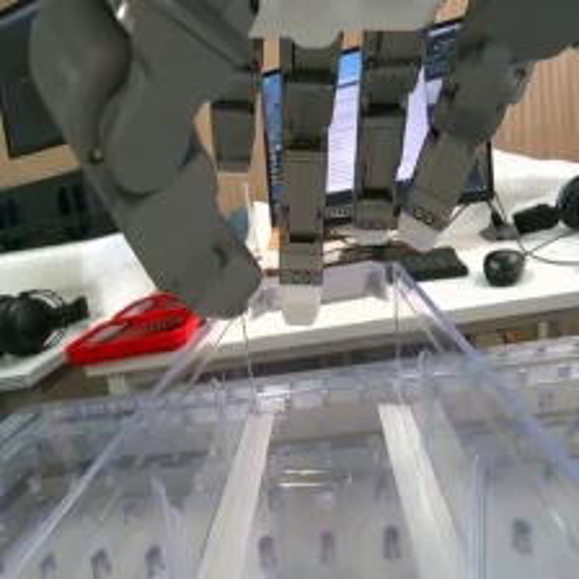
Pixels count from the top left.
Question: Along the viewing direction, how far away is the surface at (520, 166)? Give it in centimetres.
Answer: 86.8

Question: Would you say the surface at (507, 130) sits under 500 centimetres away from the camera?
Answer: Yes.

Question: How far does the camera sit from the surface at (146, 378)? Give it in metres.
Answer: 0.589

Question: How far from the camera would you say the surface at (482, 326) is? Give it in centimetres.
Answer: 53.1

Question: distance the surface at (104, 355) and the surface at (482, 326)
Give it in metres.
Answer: 0.585

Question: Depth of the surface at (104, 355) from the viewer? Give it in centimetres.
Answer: 55.8

